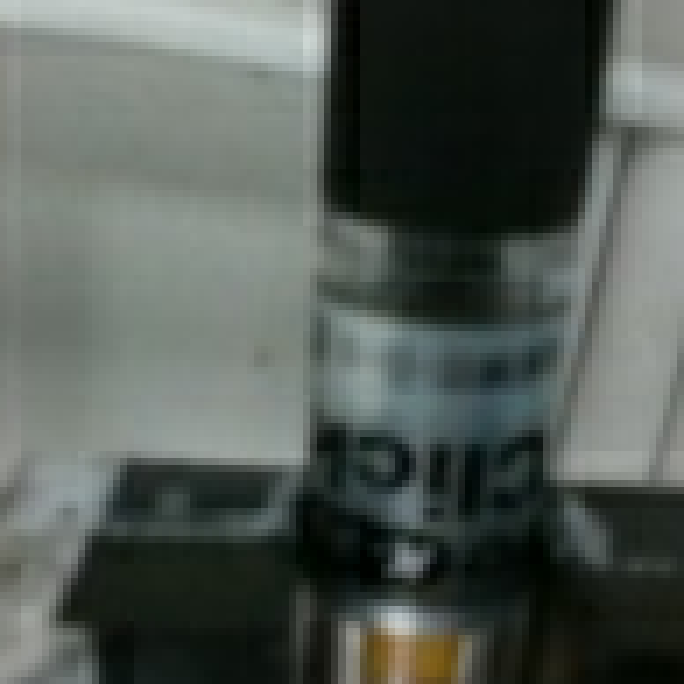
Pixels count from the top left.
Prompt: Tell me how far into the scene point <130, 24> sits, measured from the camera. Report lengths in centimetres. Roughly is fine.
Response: Maybe 10 cm.

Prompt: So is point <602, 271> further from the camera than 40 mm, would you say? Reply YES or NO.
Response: YES

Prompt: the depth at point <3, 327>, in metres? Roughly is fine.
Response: 0.12 m.

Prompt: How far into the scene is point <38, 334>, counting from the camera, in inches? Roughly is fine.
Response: Roughly 5 in from the viewpoint.

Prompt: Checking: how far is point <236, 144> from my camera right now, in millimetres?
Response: I'd estimate 115 mm.

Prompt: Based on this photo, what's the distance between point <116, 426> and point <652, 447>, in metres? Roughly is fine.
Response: About 0.06 m.

